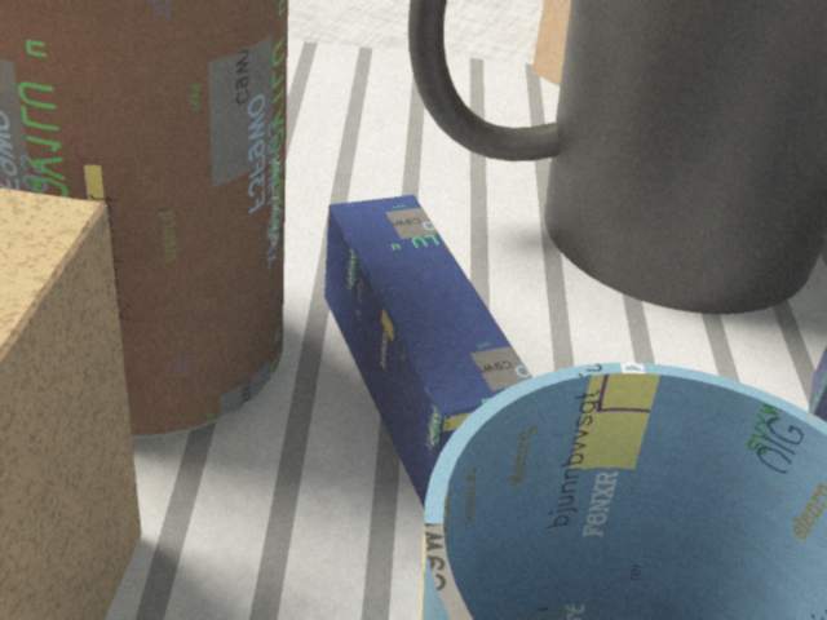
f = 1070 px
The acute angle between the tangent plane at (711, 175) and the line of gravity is 3°.
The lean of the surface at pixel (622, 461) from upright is 4°.
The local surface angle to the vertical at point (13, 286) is 90°.
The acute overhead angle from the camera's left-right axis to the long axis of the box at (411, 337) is 70°.
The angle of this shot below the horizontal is 38°.
